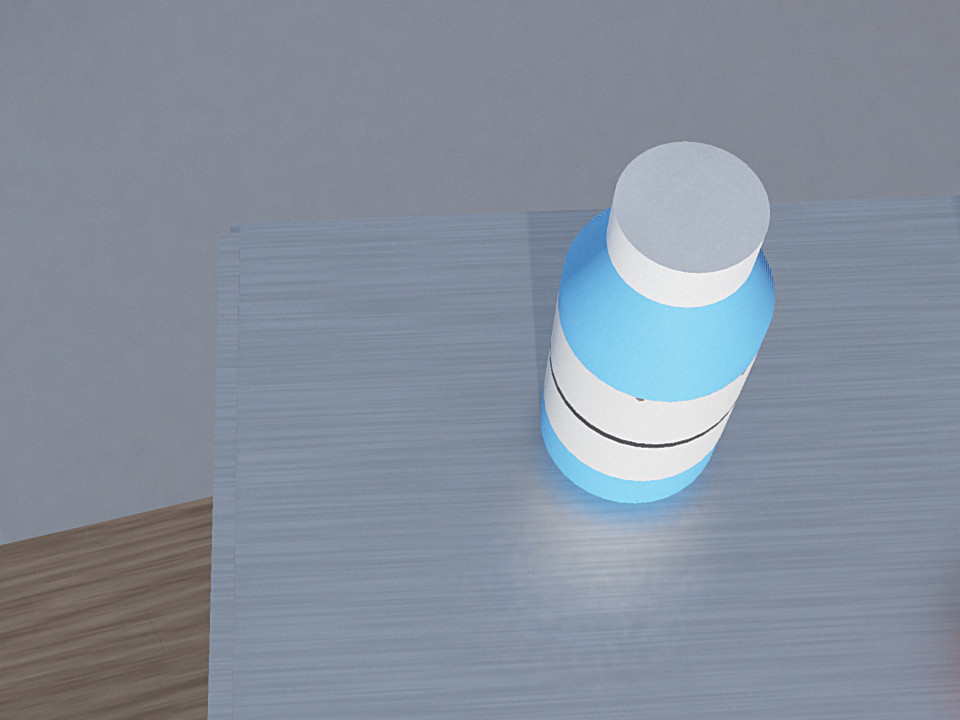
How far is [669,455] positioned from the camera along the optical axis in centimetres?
32.0

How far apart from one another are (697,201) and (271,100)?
1.544 m

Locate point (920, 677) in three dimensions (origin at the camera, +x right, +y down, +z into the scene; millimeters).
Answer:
(103, 75, 328)

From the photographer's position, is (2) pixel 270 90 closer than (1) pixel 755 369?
No

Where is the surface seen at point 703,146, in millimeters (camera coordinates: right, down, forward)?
(44, -42, 274)

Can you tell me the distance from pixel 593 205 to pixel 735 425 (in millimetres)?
1357

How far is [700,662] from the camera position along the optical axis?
329mm

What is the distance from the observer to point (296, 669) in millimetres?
325

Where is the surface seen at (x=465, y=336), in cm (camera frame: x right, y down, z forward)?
(-0.4, -0.6, 36.6)

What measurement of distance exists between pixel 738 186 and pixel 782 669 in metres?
0.123

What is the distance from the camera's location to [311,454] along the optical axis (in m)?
0.350

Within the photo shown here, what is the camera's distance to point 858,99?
1.780 m

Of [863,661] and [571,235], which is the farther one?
[571,235]

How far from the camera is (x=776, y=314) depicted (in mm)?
372

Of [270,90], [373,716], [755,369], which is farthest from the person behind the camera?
[270,90]

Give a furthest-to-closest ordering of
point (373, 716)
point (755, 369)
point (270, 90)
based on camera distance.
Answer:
1. point (270, 90)
2. point (755, 369)
3. point (373, 716)

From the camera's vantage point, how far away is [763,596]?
33.6 cm

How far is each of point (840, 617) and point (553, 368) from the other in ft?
0.304

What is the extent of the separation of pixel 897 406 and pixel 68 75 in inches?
62.18

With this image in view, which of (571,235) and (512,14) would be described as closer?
(571,235)

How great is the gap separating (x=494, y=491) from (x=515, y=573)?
2.2 cm

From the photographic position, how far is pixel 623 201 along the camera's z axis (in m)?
0.268

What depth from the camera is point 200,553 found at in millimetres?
720
